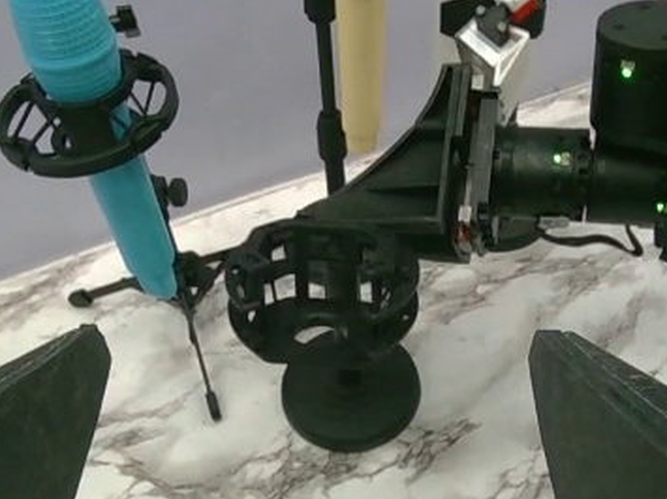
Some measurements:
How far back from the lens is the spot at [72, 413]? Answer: roughly 13.1 cm
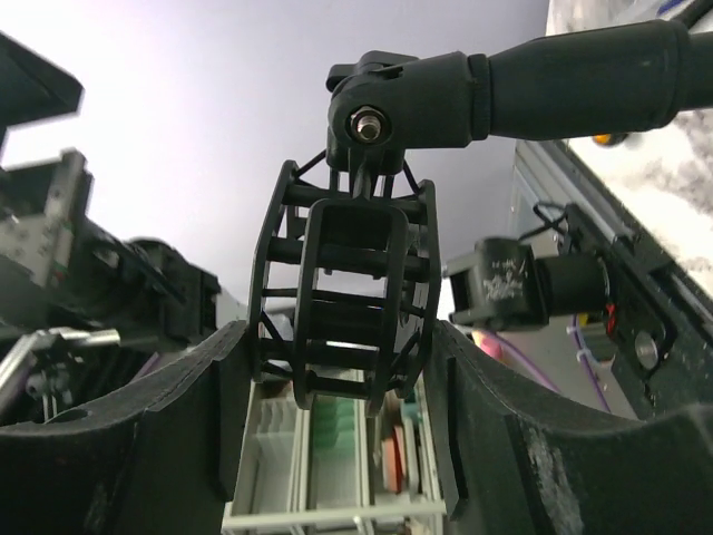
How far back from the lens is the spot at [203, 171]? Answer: roughly 65.5 cm
